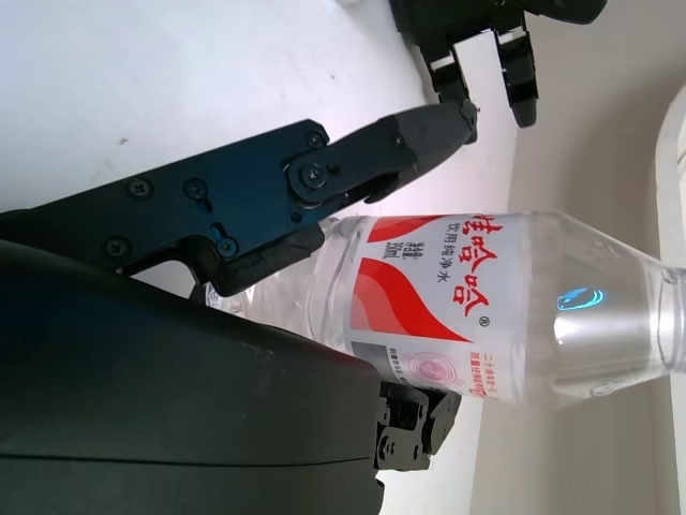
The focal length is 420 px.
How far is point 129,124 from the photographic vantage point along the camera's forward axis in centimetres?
14.2

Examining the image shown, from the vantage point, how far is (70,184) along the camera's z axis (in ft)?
0.419

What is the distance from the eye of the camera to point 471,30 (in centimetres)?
30.6

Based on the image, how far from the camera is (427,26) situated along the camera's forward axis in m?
0.310

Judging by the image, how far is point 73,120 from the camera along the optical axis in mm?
127
